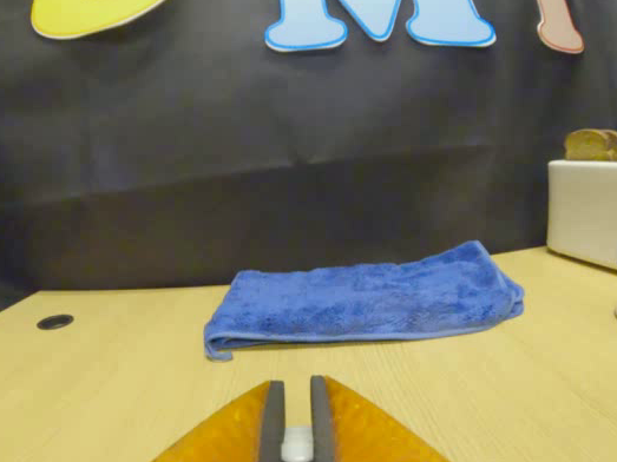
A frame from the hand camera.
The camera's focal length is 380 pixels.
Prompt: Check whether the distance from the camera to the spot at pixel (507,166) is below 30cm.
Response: No.

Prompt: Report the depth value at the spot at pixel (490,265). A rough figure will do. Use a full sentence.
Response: Looking through the camera, the spot at pixel (490,265) is about 46cm away.

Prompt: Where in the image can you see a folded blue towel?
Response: (366,298)

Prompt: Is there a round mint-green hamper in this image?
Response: No.

